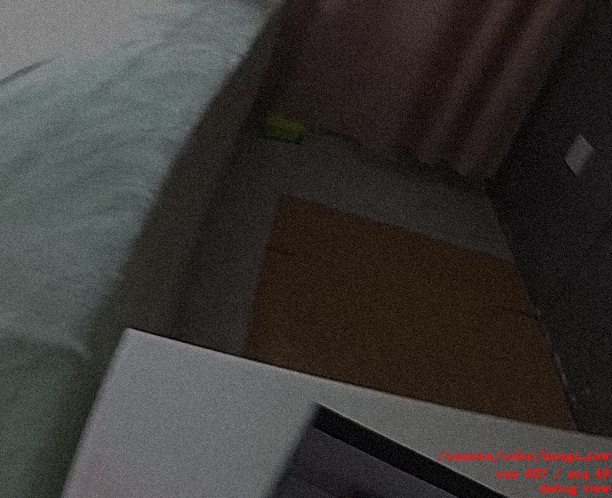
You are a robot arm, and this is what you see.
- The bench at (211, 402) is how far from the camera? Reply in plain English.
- It's 27.9cm away.
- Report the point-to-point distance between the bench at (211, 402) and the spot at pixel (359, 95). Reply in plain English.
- 137.8cm
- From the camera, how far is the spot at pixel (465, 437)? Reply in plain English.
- Estimated at 30.2cm.
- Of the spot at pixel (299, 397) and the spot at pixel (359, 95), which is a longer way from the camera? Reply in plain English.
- The spot at pixel (359, 95), I'd say.
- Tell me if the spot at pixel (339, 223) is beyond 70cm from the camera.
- yep
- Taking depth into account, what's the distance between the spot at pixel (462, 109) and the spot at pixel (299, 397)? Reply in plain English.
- ~140.5cm
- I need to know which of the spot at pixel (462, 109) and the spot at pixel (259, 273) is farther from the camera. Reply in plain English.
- The spot at pixel (462, 109) lies farther out.
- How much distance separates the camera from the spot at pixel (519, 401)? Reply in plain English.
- That's 96.1cm.
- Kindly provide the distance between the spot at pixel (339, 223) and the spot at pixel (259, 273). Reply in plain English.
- About 30.9cm apart.
